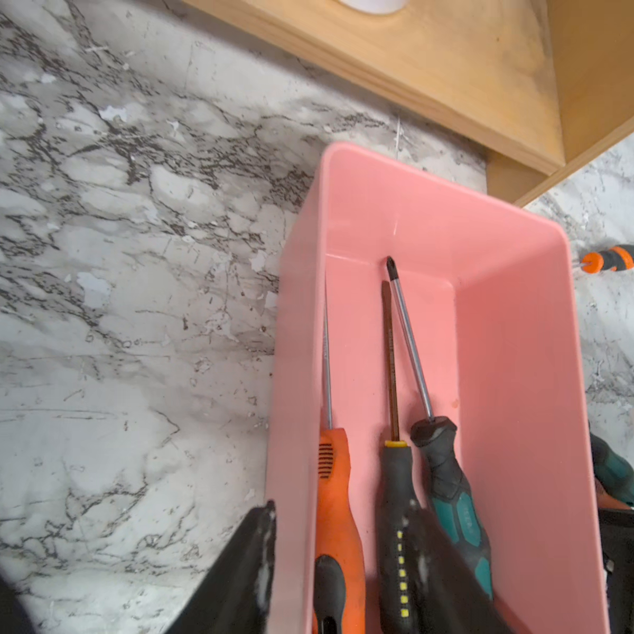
From the fingertips, how far forward (along the gripper axis) is the pink box located at (483,258)? 15.4 centimeters
Depth estimate for the orange screwdriver located at (339,569), please. 16.7 centimeters
Should the end effector go left or right so it's aligned with the orange-black screwdriver located at (624,256)? right
